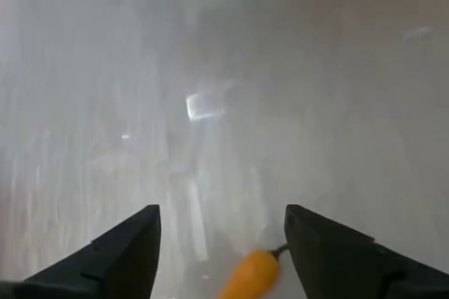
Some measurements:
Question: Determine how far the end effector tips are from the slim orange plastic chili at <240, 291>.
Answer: 4.7 centimetres

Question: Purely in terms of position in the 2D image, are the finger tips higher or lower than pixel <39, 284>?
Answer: higher

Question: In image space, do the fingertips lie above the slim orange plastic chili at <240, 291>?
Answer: yes

